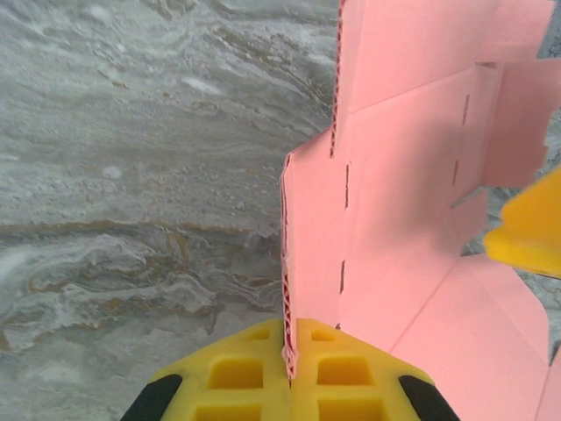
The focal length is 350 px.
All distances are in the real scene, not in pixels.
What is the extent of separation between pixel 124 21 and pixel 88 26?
0.03 meters

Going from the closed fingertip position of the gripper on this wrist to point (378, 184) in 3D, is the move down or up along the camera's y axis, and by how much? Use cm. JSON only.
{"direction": "up", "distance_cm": 4.7}

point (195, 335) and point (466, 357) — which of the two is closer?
point (195, 335)

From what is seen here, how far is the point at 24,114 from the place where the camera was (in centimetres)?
21.5

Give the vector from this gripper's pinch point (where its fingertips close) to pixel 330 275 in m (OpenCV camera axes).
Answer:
(0.017, -0.009, 0.043)

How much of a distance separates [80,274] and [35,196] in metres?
0.06

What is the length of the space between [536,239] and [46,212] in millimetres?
233

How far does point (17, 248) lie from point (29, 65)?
142 mm

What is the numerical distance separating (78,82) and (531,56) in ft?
0.99

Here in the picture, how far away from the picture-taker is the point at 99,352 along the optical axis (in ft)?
0.53

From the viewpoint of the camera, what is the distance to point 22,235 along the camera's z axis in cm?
17.7

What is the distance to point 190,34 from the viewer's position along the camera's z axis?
31.9 cm

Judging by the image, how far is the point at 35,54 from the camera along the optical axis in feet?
0.80

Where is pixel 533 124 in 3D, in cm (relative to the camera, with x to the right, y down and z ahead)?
(17.1, -5.9, 23.3)

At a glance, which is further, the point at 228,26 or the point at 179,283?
the point at 228,26

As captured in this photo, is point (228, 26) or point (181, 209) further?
point (228, 26)

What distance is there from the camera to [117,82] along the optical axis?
0.26m

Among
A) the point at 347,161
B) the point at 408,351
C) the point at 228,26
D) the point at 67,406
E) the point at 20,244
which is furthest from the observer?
the point at 228,26

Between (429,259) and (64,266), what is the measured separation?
21.9cm

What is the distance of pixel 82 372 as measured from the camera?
6.12 inches

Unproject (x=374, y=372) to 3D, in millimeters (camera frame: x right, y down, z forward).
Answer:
(17, 30, 64)

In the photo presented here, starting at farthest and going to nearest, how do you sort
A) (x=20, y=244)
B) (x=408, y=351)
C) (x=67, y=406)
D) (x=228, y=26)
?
(x=228, y=26) → (x=408, y=351) → (x=20, y=244) → (x=67, y=406)

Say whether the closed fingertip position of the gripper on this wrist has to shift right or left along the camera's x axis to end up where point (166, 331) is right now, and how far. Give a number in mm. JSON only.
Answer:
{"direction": "left", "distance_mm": 62}

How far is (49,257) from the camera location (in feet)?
0.58

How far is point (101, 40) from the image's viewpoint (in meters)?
0.27

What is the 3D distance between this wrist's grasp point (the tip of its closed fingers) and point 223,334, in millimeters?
104

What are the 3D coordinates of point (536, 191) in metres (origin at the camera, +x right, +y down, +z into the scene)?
(0.093, -0.007, 0.126)
